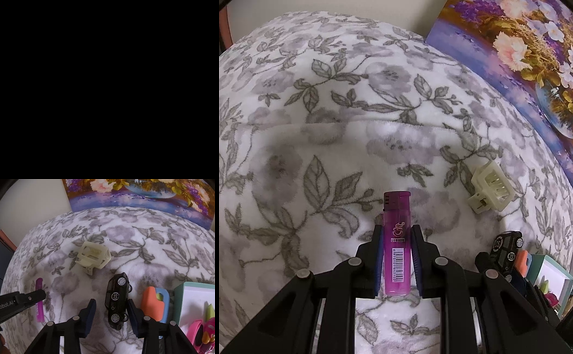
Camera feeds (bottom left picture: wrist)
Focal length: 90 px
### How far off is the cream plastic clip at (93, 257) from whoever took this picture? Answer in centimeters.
about 14.4 centimeters

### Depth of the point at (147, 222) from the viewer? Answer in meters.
about 0.198 meters

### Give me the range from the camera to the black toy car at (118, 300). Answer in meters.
about 0.096 meters

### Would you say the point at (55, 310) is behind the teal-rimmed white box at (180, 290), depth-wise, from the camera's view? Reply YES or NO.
YES

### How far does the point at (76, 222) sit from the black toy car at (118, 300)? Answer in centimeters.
about 27.1 centimeters

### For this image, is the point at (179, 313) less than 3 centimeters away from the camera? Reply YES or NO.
NO

